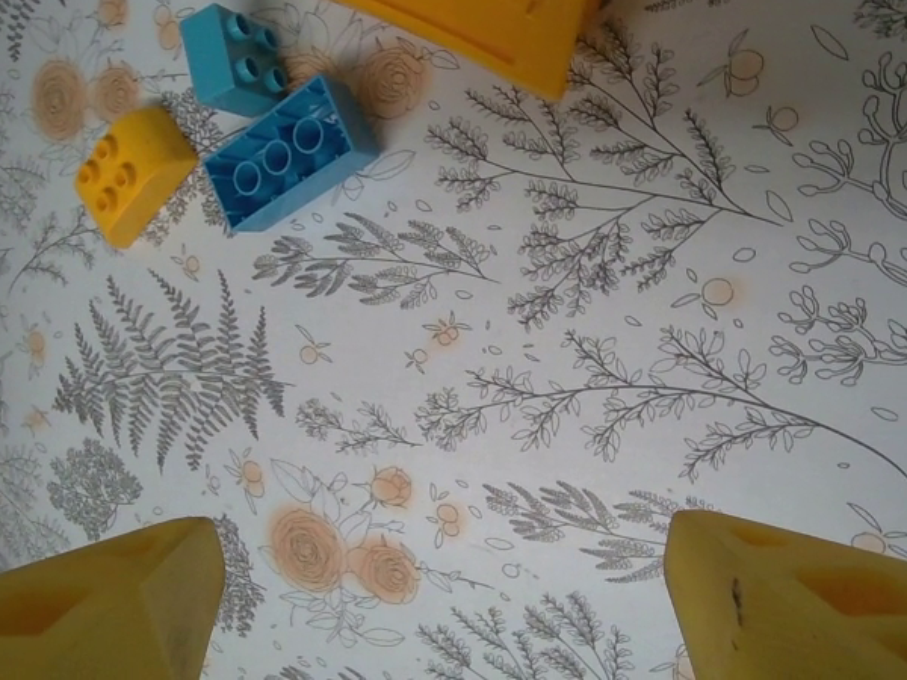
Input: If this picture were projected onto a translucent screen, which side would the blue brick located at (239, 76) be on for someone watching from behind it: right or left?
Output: right
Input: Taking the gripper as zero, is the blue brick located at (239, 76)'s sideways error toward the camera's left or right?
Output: left
